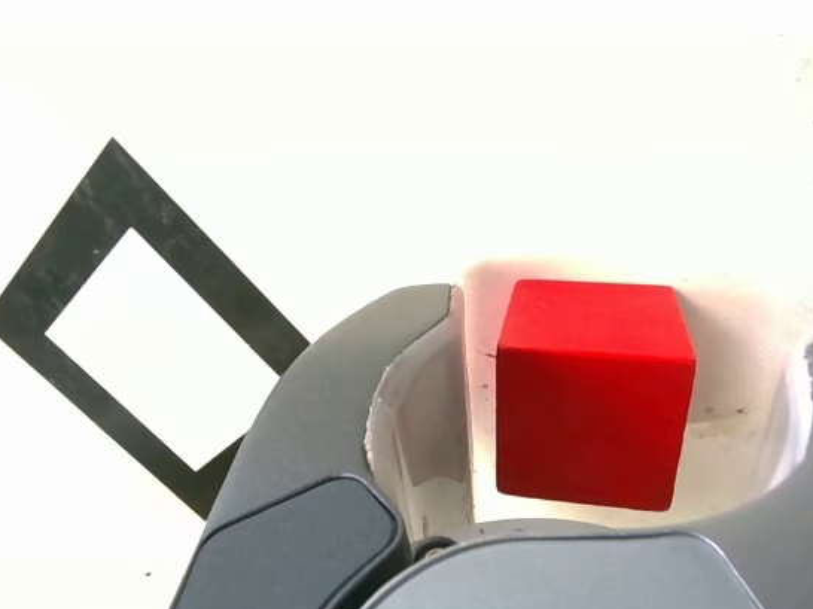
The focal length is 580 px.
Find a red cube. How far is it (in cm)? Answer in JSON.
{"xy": [596, 358], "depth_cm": 11.6}
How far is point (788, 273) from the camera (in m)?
0.141
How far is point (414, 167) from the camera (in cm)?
14.8
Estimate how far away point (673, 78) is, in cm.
12.7
